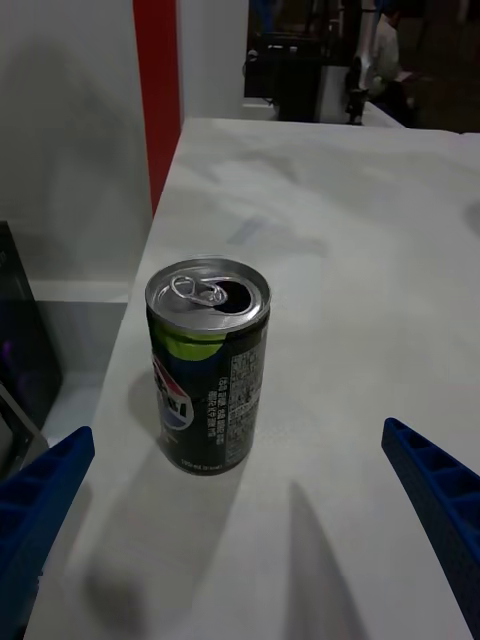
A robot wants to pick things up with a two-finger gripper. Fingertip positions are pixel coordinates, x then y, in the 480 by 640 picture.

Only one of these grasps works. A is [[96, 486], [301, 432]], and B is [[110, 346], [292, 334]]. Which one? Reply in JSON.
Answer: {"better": "B", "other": "misses"}

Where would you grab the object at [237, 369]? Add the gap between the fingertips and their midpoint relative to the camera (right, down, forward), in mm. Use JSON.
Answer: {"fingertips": [[124, 339], [285, 347]], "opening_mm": 73, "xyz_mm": [-14, 10, 179]}

